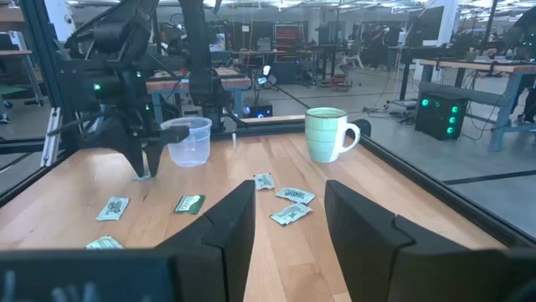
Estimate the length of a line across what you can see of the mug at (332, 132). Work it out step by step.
Physical span: about 11.7 cm
Edge pixels: (332, 108), (332, 161)
Span in pixels = 161 - 108 = 53 px
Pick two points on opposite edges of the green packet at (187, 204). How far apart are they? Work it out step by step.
Physical span: about 4.1 cm
Edge pixels: (177, 204), (202, 204)
Span in pixels = 202 - 177 = 25 px
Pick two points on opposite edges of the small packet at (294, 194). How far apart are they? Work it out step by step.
Physical span: about 5.9 cm
Edge pixels: (280, 190), (312, 200)
Span in pixels = sqrt((312 - 280)^2 + (200 - 190)^2) = 34 px
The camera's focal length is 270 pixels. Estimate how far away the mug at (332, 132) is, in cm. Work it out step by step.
Depth = focal length * physical span / span in pixels = 270 * 11.7 / 53 = 59.6 cm
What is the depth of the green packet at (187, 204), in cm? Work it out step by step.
Depth = focal length * physical span / span in pixels = 270 * 4.1 / 25 = 44.3 cm
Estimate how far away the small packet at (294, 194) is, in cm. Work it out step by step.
Depth = focal length * physical span / span in pixels = 270 * 5.9 / 34 = 46.9 cm
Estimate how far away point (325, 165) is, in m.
0.581
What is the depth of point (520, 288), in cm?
3.6
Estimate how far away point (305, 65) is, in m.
4.700
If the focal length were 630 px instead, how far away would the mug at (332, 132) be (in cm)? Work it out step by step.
Depth = focal length * physical span / span in pixels = 630 * 11.7 / 53 = 139.1 cm
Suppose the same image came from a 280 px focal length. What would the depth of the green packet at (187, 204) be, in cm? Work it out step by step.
Depth = focal length * physical span / span in pixels = 280 * 4.1 / 25 = 45.9 cm
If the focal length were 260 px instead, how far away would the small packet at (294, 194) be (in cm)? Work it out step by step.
Depth = focal length * physical span / span in pixels = 260 * 5.9 / 34 = 45.1 cm
